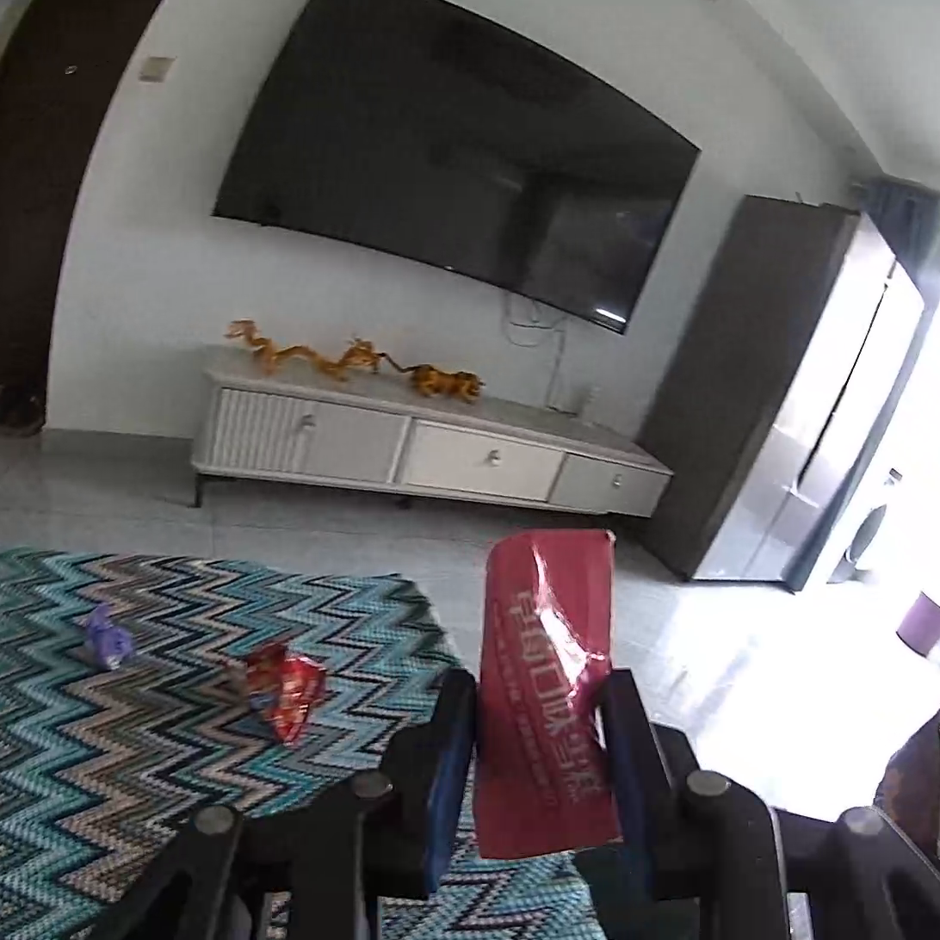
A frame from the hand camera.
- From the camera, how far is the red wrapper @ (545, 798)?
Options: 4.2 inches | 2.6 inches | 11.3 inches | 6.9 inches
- 4.2 inches
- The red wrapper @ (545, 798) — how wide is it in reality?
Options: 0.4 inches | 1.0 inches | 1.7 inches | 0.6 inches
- 1.0 inches
